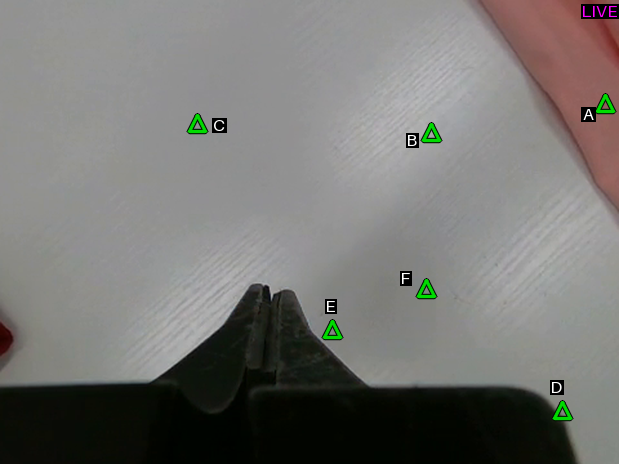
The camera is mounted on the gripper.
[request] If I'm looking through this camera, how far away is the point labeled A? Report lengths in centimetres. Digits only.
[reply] 31.4
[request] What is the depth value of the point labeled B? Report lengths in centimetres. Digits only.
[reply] 31.7
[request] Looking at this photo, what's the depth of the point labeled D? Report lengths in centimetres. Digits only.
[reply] 30.4
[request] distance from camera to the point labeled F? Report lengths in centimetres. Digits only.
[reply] 30.8
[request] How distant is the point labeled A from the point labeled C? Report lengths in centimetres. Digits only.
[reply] 25.2
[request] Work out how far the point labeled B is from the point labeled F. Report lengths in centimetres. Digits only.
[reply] 9.7
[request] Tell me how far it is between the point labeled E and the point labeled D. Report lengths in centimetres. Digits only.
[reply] 14.8
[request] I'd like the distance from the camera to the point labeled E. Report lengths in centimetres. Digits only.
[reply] 30.4
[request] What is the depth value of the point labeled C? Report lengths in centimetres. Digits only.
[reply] 31.3
